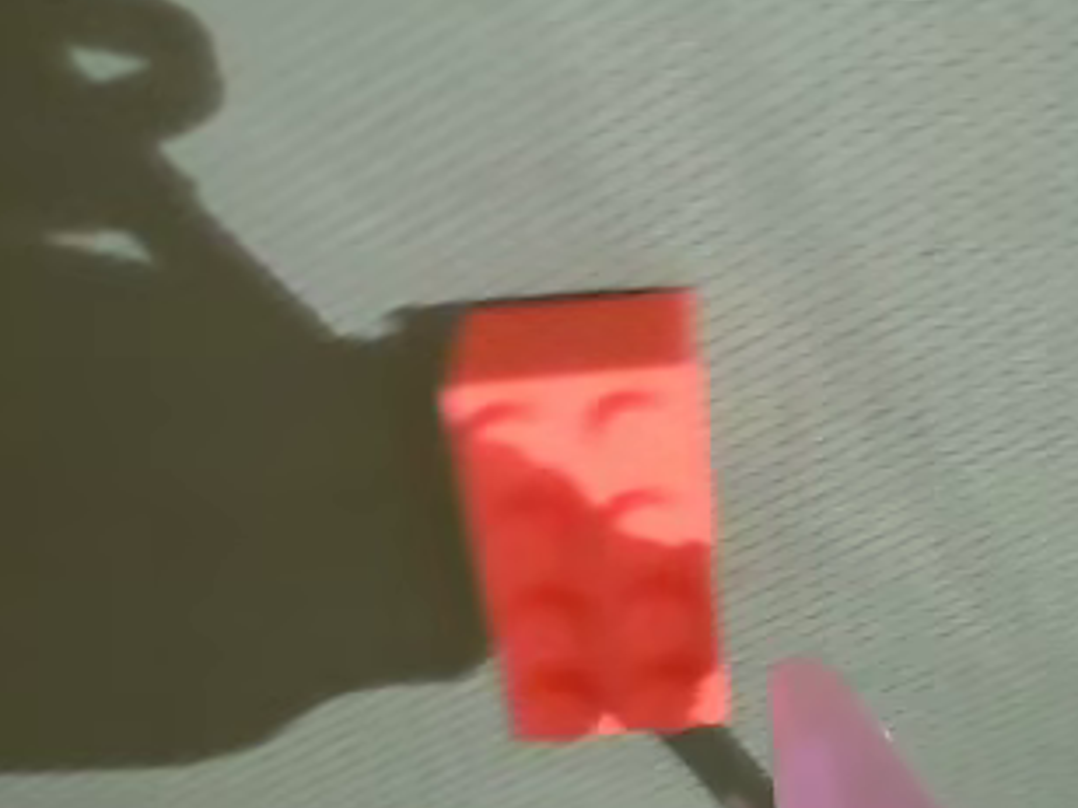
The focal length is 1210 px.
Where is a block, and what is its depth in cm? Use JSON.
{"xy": [575, 407], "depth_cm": 7.6}
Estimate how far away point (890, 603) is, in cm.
9.6
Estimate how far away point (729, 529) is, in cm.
9.3
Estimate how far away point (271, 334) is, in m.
0.085
